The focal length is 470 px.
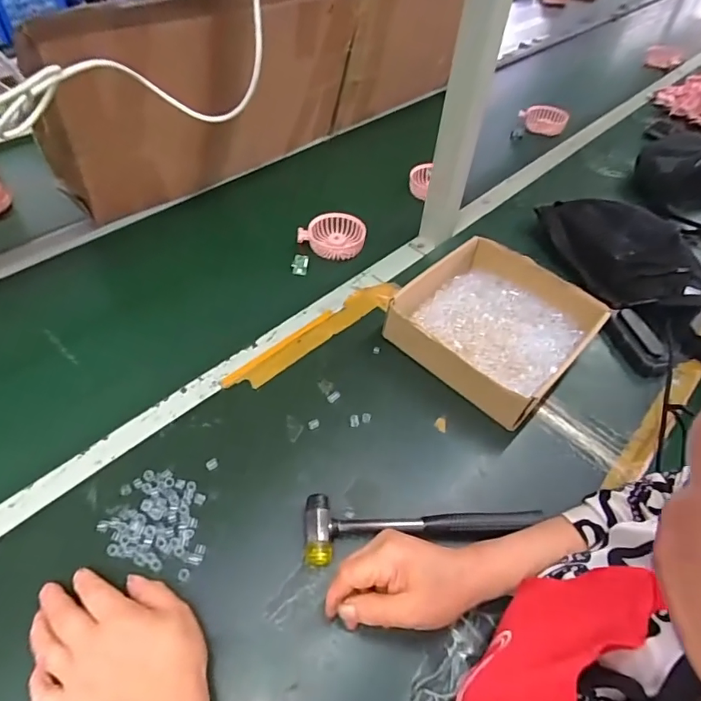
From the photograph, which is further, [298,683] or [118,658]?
[298,683]

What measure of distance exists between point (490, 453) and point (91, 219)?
68.6 centimetres

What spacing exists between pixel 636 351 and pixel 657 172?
433 millimetres

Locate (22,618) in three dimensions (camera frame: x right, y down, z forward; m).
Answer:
(-0.277, 0.226, 0.399)

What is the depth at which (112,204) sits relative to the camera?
28.80 inches

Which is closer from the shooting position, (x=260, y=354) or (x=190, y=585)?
(x=190, y=585)

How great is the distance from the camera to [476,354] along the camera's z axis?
1.960 ft

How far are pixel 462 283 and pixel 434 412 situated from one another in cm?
20.9

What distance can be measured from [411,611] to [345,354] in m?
0.30

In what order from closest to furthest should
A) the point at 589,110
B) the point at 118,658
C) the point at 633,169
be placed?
the point at 118,658 < the point at 633,169 < the point at 589,110

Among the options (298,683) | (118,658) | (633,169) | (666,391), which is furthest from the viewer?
(633,169)

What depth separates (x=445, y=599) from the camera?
1.233 ft

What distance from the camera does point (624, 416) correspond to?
1.830ft

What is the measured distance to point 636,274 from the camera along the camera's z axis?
666 millimetres

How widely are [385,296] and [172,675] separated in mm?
477

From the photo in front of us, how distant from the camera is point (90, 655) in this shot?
346 millimetres

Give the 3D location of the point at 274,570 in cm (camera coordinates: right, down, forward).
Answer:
(-7.0, 20.3, 43.4)

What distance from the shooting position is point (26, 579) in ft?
1.36

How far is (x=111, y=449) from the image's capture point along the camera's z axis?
1.640ft

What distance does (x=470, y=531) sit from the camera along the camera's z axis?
45.6 centimetres

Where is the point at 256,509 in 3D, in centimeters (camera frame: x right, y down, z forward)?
(-9.3, 15.8, 46.9)

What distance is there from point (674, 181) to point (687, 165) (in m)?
0.03
